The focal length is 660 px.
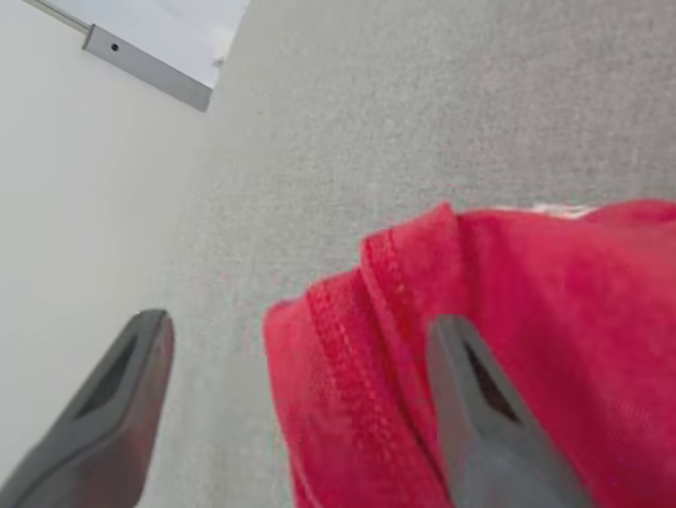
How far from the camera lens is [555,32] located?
19.0cm

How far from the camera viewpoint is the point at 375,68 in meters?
0.273

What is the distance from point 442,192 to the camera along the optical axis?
0.211m

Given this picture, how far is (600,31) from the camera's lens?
177mm

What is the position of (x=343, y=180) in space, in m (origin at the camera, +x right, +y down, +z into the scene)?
(0.002, -0.030, 0.265)

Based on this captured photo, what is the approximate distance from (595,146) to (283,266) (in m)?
0.152

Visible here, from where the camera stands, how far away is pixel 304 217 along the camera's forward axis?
0.283m

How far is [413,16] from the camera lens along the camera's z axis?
10.34 inches

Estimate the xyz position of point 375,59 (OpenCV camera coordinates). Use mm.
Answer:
(15, -82, 276)

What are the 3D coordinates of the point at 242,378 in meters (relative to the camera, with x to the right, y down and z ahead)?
(-0.042, 0.054, 0.285)

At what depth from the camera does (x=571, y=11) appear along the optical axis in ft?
0.620

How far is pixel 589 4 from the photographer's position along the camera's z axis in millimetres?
184

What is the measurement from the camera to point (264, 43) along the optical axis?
0.400m
